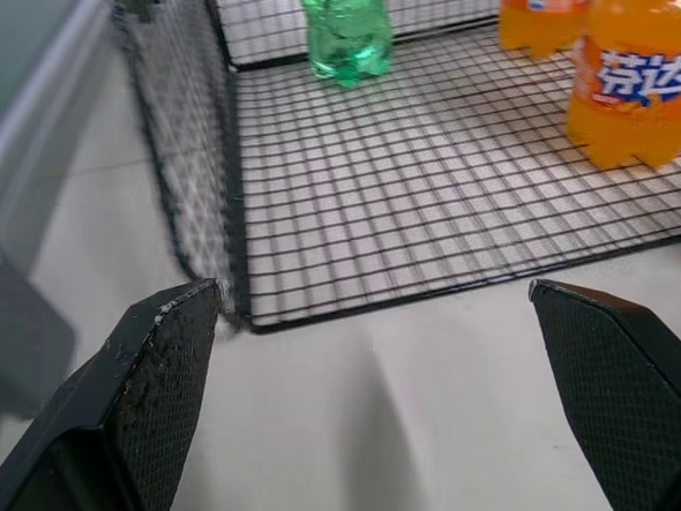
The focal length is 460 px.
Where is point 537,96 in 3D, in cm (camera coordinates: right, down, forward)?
(12.8, -10.4, 29.6)

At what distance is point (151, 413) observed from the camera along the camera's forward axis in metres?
0.066

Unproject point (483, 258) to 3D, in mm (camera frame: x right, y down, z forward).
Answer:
(65, 2, 208)

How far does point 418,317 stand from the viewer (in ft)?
0.624

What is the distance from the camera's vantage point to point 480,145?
265mm

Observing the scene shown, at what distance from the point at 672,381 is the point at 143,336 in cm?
7.6

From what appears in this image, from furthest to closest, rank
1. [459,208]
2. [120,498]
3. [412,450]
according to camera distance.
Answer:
1. [459,208]
2. [412,450]
3. [120,498]

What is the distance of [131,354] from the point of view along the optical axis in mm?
65

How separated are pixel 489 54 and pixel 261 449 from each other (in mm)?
308

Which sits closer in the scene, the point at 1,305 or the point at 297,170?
the point at 1,305

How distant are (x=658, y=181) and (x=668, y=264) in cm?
6.2

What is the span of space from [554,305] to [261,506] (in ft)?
0.370

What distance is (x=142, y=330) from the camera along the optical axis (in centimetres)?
7.0

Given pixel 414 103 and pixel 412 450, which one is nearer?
pixel 412 450

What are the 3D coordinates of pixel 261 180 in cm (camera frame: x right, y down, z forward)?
(-4.5, -4.3, 26.1)

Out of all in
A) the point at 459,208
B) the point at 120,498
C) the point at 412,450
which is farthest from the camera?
the point at 459,208

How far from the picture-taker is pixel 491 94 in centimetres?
30.1

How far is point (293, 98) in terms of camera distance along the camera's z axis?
32.2 cm

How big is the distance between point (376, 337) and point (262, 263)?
6.8 cm

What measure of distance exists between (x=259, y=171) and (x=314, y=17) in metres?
0.103

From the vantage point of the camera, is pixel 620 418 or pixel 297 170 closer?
pixel 620 418

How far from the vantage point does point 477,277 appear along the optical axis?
0.656ft

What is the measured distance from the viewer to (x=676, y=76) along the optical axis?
0.204 metres
